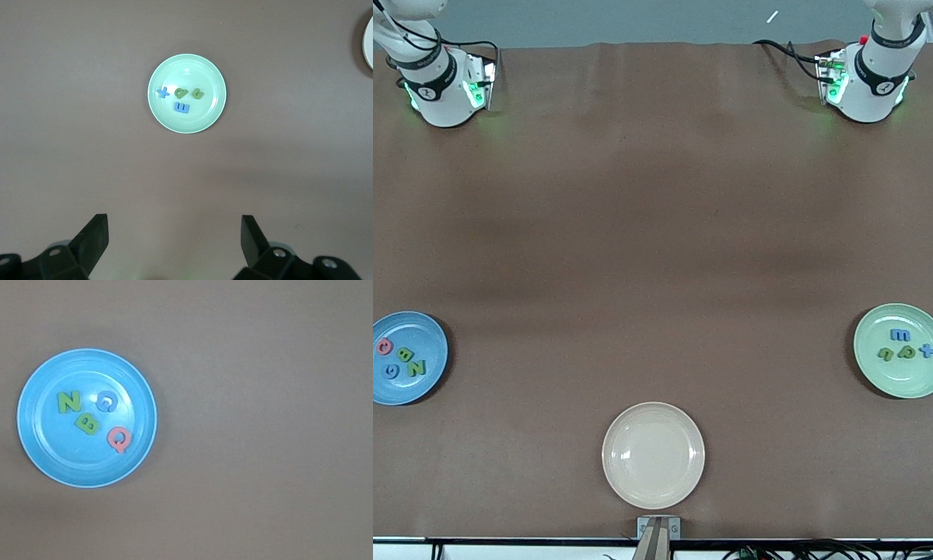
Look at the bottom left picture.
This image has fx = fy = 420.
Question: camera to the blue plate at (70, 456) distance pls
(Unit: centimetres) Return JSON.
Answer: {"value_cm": 60.2}

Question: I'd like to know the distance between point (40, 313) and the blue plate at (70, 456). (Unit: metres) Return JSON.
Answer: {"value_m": 0.214}

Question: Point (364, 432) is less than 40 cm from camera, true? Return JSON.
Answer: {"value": false}

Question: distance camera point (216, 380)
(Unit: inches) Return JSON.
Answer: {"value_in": 25.4}

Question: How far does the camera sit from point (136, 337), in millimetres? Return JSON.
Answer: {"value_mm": 622}

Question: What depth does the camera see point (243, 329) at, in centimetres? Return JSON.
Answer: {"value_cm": 65.1}

